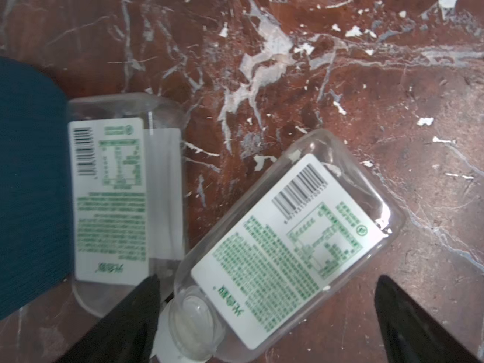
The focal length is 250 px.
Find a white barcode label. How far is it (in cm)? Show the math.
Pixel: (306, 231)
Edge pixels: (219, 311), (347, 193)
Span in pixels = √((347 - 219)² + (311 - 193)²) = 174 px
Actual span ≈ 9.2 cm
Distance = focal length × actual span / span in pixels = 250 × 9.2 / 174 = 13.2 cm
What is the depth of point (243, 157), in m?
0.175
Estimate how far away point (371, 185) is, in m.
0.118
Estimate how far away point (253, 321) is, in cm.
13.3
